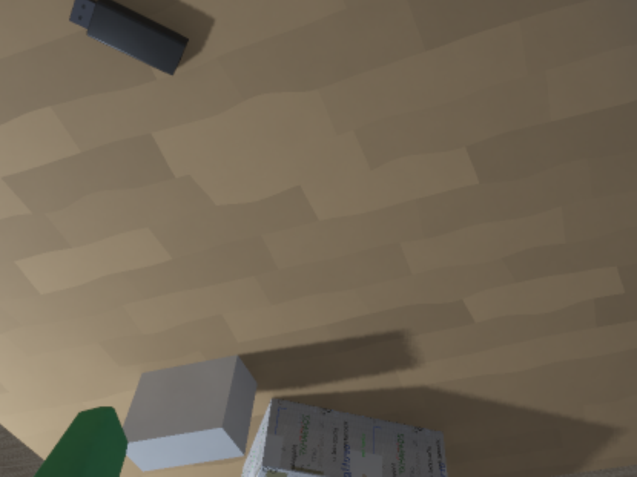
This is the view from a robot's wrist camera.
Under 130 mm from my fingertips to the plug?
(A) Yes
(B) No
(B)
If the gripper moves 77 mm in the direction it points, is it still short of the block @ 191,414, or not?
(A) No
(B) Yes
(B)
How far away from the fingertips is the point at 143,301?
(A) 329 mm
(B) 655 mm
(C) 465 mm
(A)
